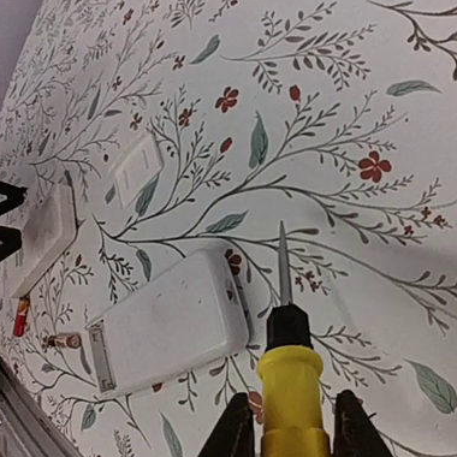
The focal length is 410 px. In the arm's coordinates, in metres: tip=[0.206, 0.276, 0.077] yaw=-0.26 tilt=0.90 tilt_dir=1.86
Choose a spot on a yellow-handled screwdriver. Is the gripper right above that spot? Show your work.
Yellow-handled screwdriver: pixel (291, 380)
Going straight down, the gripper lands at: (292, 407)
Error right in the image ~ 0.002 m
Error up in the image ~ 0.008 m
Image right, in the arm's axes = (cos(yaw), sin(yaw)) = (cos(-0.26), sin(-0.26)) = (0.966, -0.257)
Image up, in the arm's axes = (-sin(yaw), cos(yaw)) = (0.257, 0.966)
Move = error right * image right + error up * image up = 0.002 * (0.966, -0.257) + 0.008 * (0.257, 0.966) = (0.004, 0.007) m
Goal = tip + move = (0.206, 0.276) + (0.004, 0.007) = (0.210, 0.283) m
Distance to move = sqrt(0.004**2 + 0.007**2) = 0.008 m
Lined up (within 0.02 m)? 0.008 < 0.02, so yes
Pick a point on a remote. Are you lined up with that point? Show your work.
Remote: pixel (172, 321)
Going straight down, the gripper lands at: (292, 407)
Error right in the image ~ -0.105 m
Error up in the image ~ 0.022 m
Image right, in the arm's axes = (cos(yaw), sin(yaw)) = (cos(-0.26), sin(-0.26)) = (0.966, -0.257)
Image up, in the arm's axes = (-sin(yaw), cos(yaw)) = (0.257, 0.966)
Move = error right * image right + error up * image up = -0.105 * (0.966, -0.257) + 0.022 * (0.257, 0.966) = (-0.096, 0.048) m
Goal = tip + move = (0.206, 0.276) + (-0.096, 0.048) = (0.110, 0.324) m
Distance to move = sqrt((-0.096)**2 + 0.048**2) = 0.107 m
Lined up (within 0.02 m)? 0.107 >= 0.02, so no
